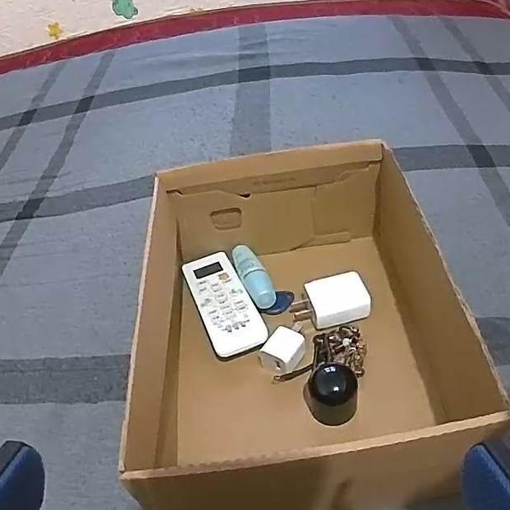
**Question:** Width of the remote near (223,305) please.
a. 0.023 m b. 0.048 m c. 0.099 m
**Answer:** b.

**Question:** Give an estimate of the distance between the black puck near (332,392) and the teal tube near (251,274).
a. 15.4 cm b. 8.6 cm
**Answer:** a.

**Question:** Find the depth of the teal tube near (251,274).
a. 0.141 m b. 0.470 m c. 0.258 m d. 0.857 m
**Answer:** b.

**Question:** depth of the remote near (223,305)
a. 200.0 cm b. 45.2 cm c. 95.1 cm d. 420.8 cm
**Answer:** b.

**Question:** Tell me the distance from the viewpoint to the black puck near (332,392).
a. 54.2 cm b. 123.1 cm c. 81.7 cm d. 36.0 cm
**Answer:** d.

